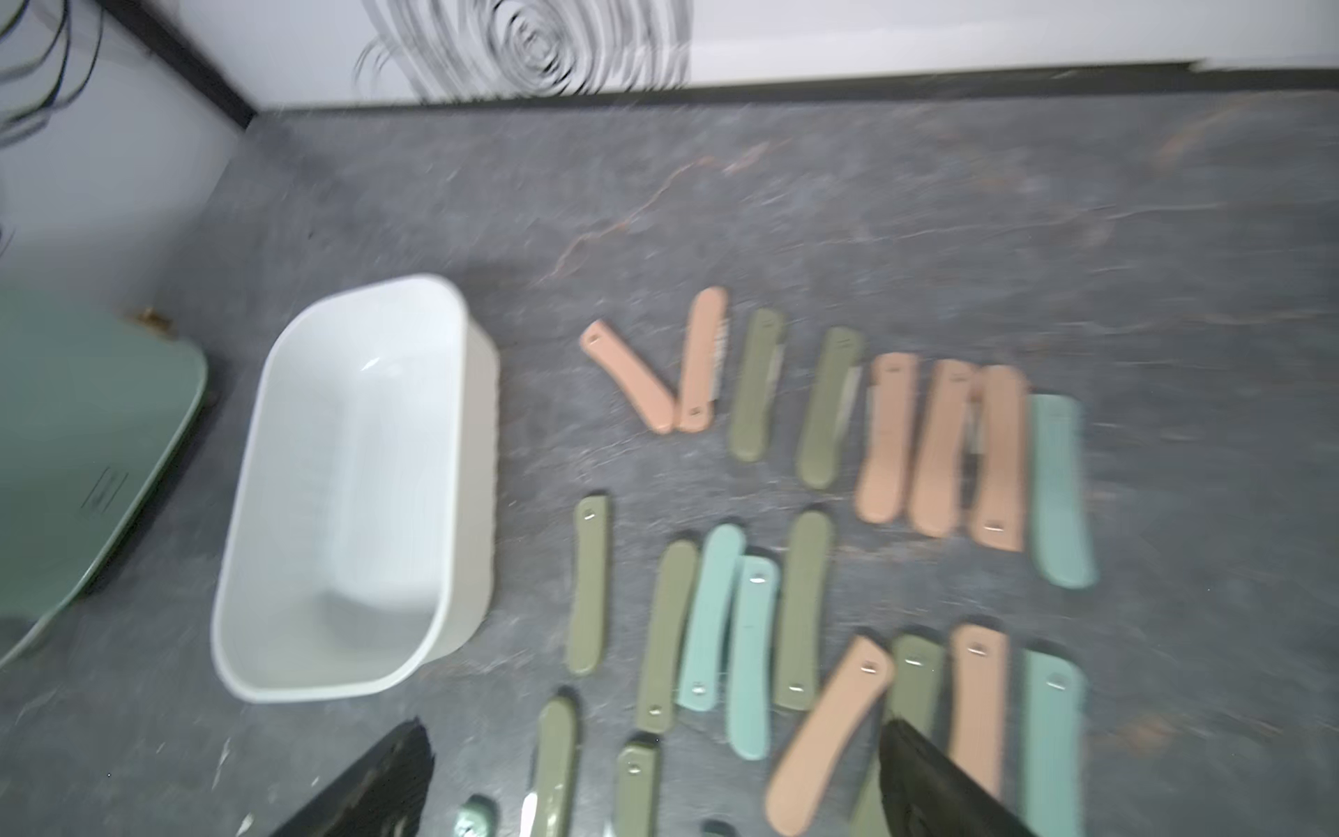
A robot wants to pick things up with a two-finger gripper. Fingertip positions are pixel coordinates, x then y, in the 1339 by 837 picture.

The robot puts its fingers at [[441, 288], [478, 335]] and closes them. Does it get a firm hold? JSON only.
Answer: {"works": false, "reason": "finger_hits_object"}

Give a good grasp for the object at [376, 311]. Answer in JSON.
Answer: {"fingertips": [[441, 348], [475, 276]]}

